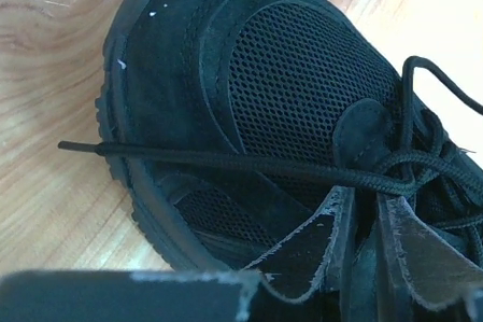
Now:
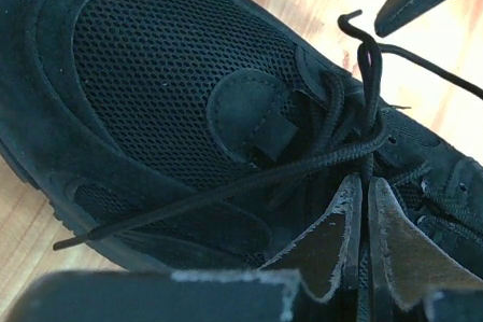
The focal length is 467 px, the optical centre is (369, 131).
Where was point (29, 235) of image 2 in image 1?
[102, 233]
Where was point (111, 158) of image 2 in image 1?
[241, 168]
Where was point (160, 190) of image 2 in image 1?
[276, 203]
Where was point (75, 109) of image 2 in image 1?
[221, 116]
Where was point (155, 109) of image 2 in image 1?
[289, 126]
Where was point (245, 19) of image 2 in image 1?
[364, 54]
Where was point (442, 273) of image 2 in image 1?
on the gripper
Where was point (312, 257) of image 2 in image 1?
on the gripper
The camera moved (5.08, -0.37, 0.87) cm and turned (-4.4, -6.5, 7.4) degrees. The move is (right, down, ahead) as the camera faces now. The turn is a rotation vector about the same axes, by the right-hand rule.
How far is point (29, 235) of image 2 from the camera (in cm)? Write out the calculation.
In image 1: (102, 233)
Lens distortion: too large to triangulate
Depth by eye ≈ 16.2 cm
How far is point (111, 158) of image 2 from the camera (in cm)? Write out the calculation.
In image 1: (241, 168)
Lens distortion: small
Corrected for the turn = (241, 168) rotated by (4.4, 6.5, -7.4) degrees = (300, 144)
Parallax in x = 300 - 111 = 189 px
Pixels from centre = 300 - 369 = -69 px
Depth = (focal length * move right - pixels from centre * move ahead) / parallax = (467 * 5.08 - (-69) * 0.87) / 189 = (2372.36 - (-60.03)) / 189 = 2432.39 / 189 = 12.9 cm
